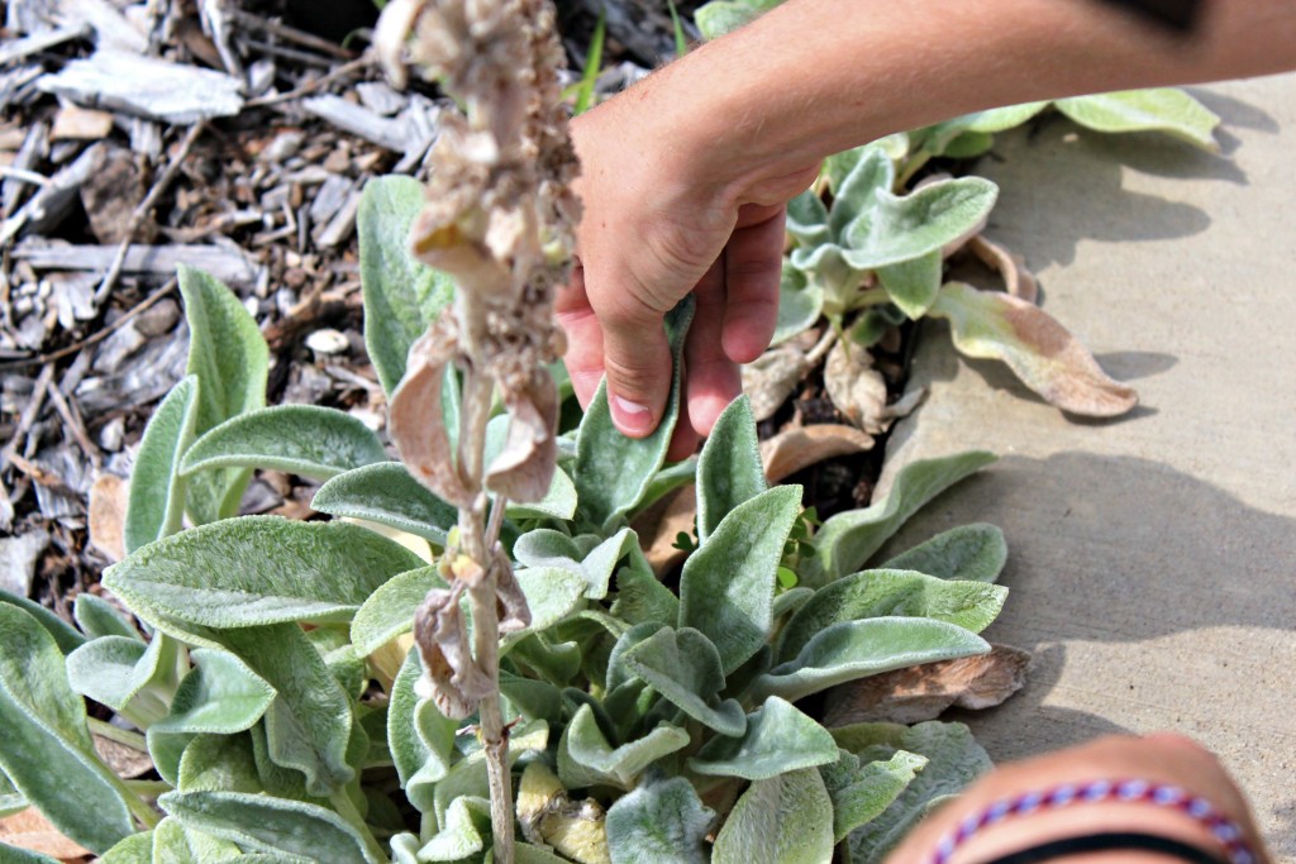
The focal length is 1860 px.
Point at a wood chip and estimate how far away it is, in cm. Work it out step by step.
Location: (141, 259)
Edges: (13, 252), (260, 267)
Size in the image = sqrt((260 - 13)^2 + (267 - 252)^2) = 247 px
Actual size ≈ 10.4 cm
Depth = focal length * actual size / size in the image = 1860 * 10.4 / 247 = 78.3 cm
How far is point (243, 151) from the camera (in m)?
0.831
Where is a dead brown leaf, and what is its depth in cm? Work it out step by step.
Location: (928, 690)
Edges: (824, 710), (1029, 660)
Size in the image = sqrt((1029 - 824)^2 + (710 - 660)^2) = 211 px
Actual size ≈ 7.1 cm
Depth = focal length * actual size / size in the image = 1860 * 7.1 / 211 = 62.6 cm
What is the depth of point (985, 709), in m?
0.623
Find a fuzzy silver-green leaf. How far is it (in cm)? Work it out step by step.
Location: (260, 572)
Edges: (104, 582), (420, 561)
Size in the image = sqrt((420 - 104)^2 + (582 - 561)^2) = 317 px
Actual size ≈ 9.5 cm
Depth = focal length * actual size / size in the image = 1860 * 9.5 / 317 = 55.7 cm
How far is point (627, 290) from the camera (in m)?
0.569
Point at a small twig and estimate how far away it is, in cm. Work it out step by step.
Location: (147, 210)
Edges: (95, 301), (200, 120)
Size in the image = sqrt((200 - 95)^2 + (301 - 120)^2) = 209 px
Actual size ≈ 9.0 cm
Depth = focal length * actual size / size in the image = 1860 * 9.0 / 209 = 80.1 cm
